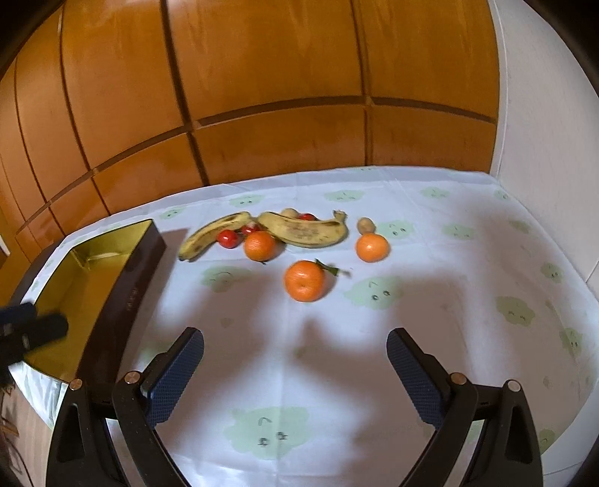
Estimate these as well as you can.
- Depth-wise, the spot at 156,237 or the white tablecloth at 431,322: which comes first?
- The white tablecloth at 431,322
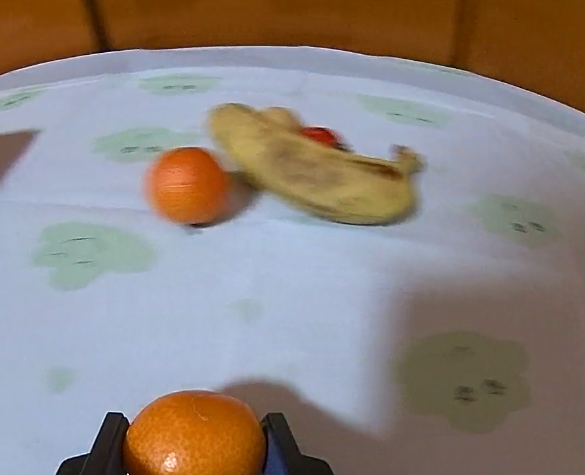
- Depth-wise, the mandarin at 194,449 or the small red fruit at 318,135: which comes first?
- The mandarin
